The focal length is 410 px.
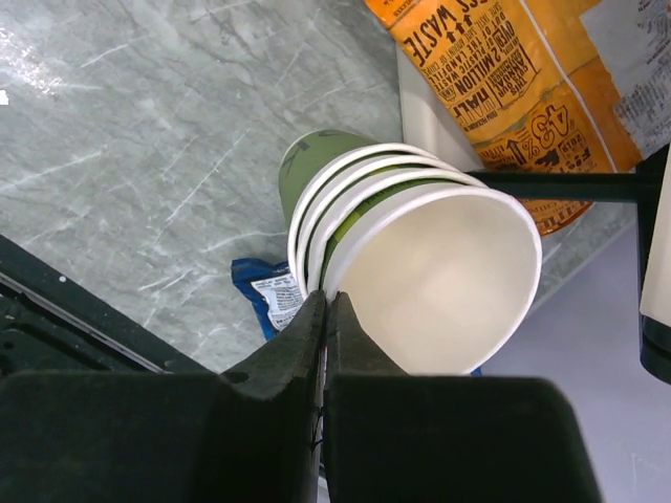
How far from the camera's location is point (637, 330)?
387 mm

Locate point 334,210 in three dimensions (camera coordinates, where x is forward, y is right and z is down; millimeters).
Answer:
(150, -3, -14)

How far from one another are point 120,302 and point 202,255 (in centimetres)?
7.1

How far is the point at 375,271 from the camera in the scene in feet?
0.56

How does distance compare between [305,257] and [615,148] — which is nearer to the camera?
[305,257]

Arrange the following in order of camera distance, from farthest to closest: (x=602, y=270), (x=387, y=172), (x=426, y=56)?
(x=602, y=270), (x=426, y=56), (x=387, y=172)

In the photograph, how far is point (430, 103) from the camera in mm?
280

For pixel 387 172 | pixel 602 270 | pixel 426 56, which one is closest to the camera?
pixel 387 172

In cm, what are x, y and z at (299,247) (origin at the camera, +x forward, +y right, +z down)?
(16.7, -1.8, -0.1)

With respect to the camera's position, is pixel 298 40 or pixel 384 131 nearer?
pixel 298 40

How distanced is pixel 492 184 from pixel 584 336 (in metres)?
0.23

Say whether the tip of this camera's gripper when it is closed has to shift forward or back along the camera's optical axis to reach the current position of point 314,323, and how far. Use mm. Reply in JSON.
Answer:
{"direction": "back", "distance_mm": 39}

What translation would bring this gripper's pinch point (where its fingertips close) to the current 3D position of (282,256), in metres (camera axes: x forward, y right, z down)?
(0.180, -0.043, -0.013)

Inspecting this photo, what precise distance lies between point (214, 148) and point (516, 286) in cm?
21.5

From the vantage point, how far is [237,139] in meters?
0.29

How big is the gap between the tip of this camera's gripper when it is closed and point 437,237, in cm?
5.6

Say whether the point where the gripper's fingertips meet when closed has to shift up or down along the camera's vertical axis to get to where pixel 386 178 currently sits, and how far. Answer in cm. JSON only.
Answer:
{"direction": "up", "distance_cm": 4.3}

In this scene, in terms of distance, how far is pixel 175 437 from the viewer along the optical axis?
3.1 centimetres

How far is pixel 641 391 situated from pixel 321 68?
14.81 inches

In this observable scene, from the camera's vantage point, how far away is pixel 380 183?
14.3 centimetres

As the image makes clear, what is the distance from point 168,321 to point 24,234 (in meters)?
0.11

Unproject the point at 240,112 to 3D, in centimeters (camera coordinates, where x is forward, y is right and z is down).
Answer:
(27.9, -7.0, -9.3)

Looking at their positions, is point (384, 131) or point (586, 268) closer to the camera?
point (384, 131)

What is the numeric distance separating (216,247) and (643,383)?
14.97 inches

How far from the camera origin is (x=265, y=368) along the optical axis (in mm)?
81

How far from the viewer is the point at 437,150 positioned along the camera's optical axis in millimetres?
299

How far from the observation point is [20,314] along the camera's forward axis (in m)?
0.29
